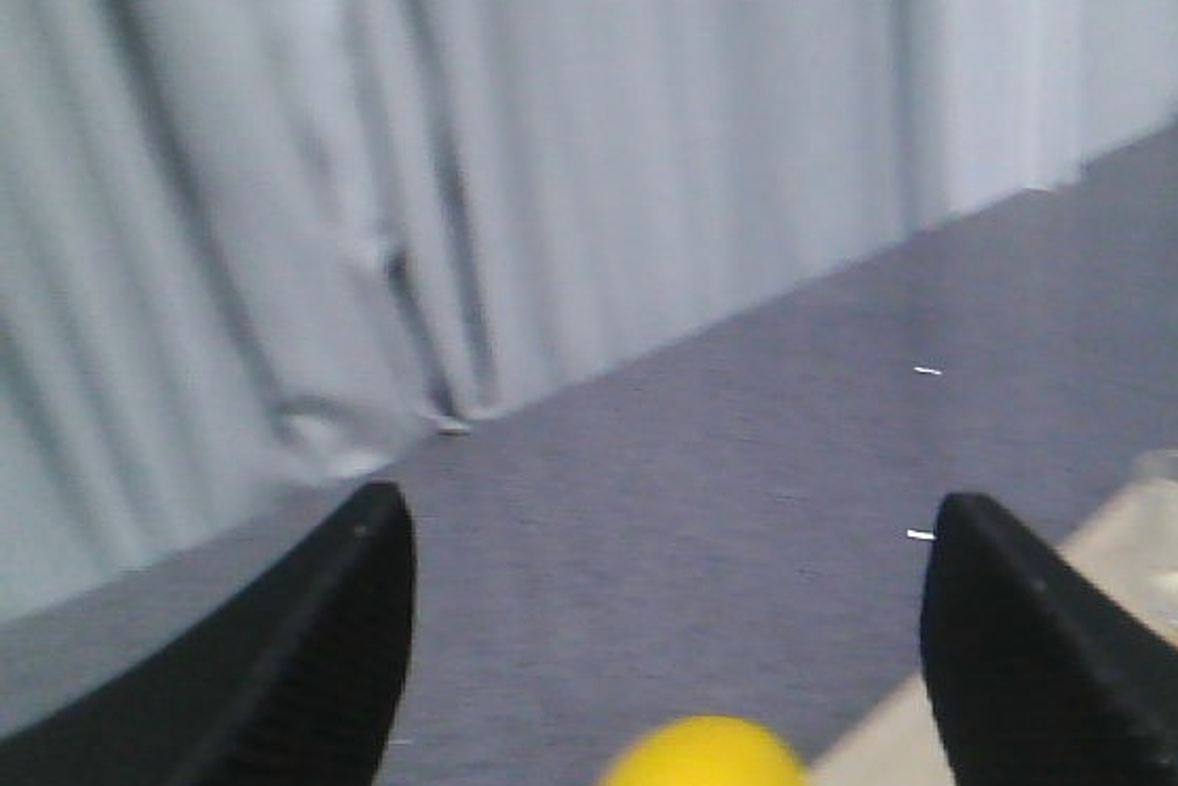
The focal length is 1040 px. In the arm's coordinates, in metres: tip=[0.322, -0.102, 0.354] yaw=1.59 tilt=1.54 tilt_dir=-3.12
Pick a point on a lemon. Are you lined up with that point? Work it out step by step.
Lemon: at (701, 770)
Spot straight below the gripper: below the image
Gap right in the image ≈ -0.003 m
Gap up in the image ≈ 0.134 m
Image right, in the arm's axes = (cos(yaw), sin(yaw)) = (cos(1.59), sin(1.59)) = (-0.019, 1.000)
Image up, in the arm's axes = (-sin(yaw), cos(yaw)) = (-1.000, -0.019)
Move = gap right × image right + gap up × image up = -0.003 × (-0.019, 1.000) + 0.134 × (-1.000, -0.019) = (-0.134, -0.006) m
New position = tip + move = (0.322, -0.102) + (-0.134, -0.006) = (0.188, -0.108) m
Length of the move = √((-0.134)² + (-0.006)²) = 0.134 m
Lined up (within 0.02 m)? 0.134 ≥ 0.02, so no
